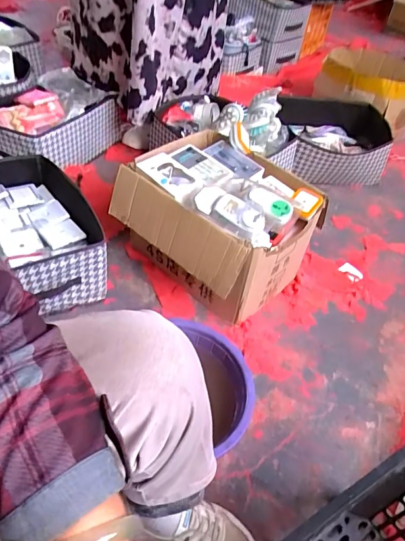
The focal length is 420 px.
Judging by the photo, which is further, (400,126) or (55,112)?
(400,126)

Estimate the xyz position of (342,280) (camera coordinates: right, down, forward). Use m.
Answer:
(0.384, 0.028, 1.138)

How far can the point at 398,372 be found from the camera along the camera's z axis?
962 millimetres

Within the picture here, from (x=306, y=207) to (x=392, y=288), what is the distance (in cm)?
40.7

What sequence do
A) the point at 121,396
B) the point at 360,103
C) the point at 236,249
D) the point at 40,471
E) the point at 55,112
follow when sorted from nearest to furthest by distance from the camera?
the point at 40,471
the point at 121,396
the point at 236,249
the point at 55,112
the point at 360,103

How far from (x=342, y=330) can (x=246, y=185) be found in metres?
0.428

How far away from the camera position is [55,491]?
261 mm

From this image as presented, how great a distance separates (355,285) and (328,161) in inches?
18.43

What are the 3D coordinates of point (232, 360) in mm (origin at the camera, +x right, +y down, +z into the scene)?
(59, 178, 817)

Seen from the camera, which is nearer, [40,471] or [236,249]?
[40,471]

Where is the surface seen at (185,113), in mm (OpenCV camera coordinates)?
(-60, -560, 1486)

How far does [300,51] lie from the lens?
2.168m

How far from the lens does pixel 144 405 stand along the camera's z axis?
13.85 inches

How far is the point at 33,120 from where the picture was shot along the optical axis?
1.360 metres

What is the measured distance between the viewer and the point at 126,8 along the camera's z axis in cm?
135.6

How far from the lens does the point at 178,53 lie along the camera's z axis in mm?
1422

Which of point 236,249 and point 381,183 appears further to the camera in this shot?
point 381,183

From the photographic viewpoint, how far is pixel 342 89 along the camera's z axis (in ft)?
5.025

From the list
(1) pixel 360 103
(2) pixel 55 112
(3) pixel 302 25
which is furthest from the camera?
(3) pixel 302 25

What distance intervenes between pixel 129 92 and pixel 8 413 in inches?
54.49

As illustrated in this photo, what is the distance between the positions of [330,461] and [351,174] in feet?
3.265

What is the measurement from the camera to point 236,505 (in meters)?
0.733

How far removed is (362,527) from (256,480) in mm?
190
